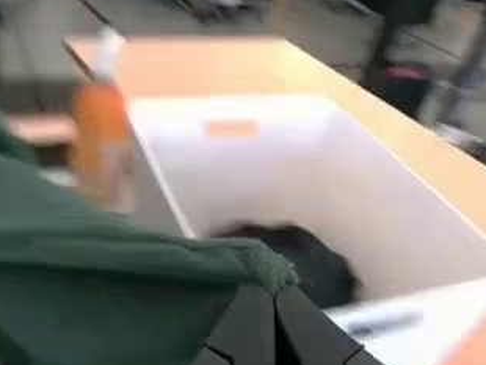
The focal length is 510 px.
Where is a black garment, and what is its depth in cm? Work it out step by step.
Location: (326, 281)
Opposite edges: (248, 224), (355, 297)
Size in pixels = √((355 − 248)² + (297 − 224)²) = 130 px
Actual size ≈ 18.5 cm
Depth = focal length × actual size ÷ size in pixels = 510 × 18.5 ÷ 130 = 72.6 cm
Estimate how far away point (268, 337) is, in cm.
7.8
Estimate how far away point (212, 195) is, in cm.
72.4
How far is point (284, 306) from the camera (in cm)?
9.2
